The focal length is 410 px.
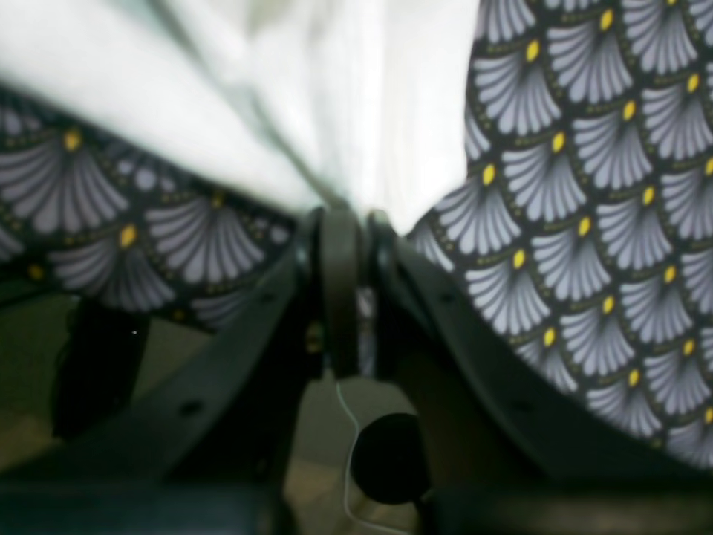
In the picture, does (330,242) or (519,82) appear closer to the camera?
(330,242)

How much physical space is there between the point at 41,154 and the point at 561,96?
0.501ft

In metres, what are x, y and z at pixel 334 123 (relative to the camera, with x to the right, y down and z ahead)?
(-0.006, -0.038, 0.108)

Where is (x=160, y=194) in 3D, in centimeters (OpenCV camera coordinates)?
(-5.5, -2.0, 11.4)

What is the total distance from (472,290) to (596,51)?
0.282ft

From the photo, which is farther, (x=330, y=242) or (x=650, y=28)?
(x=650, y=28)

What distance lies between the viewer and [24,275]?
0.364ft

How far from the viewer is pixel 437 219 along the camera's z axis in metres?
0.128

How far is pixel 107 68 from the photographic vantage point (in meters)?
0.099

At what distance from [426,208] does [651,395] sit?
113 mm

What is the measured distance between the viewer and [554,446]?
1.96 inches

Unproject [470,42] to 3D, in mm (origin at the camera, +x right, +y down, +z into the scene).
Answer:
(34, -68, 122)

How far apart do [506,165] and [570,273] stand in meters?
0.043

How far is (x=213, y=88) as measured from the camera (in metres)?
0.105

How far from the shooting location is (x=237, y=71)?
10.4cm

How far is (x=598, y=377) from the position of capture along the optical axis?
0.145 m

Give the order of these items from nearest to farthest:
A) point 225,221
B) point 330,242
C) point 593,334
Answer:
point 330,242 → point 225,221 → point 593,334

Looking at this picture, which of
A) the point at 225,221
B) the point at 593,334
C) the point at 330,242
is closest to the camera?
the point at 330,242

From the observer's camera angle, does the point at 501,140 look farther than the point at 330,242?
Yes

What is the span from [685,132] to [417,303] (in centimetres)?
12.6

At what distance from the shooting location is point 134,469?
4.7 centimetres

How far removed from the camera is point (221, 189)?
0.114 metres

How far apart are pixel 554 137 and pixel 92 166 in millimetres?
138
